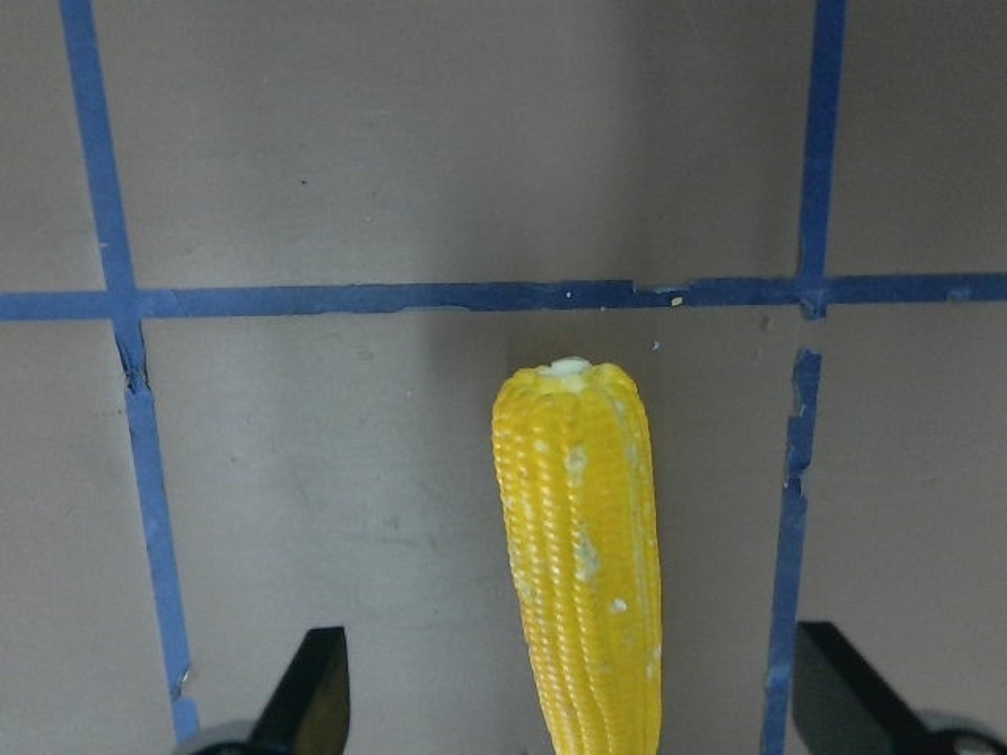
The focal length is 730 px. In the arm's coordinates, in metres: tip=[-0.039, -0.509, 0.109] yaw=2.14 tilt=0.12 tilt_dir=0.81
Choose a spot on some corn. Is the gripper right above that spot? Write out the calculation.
Corn: pixel (571, 436)
Where the gripper would land: (542, 513)
Offset right in the image ≈ 0.009 m
Offset up in the image ≈ 0.026 m
Image right, in the arm's axes = (cos(yaw), sin(yaw)) = (cos(2.14), sin(2.14)) = (-0.539, 0.842)
Image up, in the arm's axes = (-sin(yaw), cos(yaw)) = (-0.842, -0.539)
Move = offset right × image right + offset up × image up = 0.009 × (-0.539, 0.842) + 0.026 × (-0.842, -0.539) = (-0.027, -0.006) m
Goal = tip + move = (-0.039, -0.509) + (-0.027, -0.006) = (-0.066, -0.515) m
Length of the move = √((-0.027)² + (-0.006)²) = 0.028 m
Lined up (within 0.02 m)? 0.028 ≥ 0.02, so no
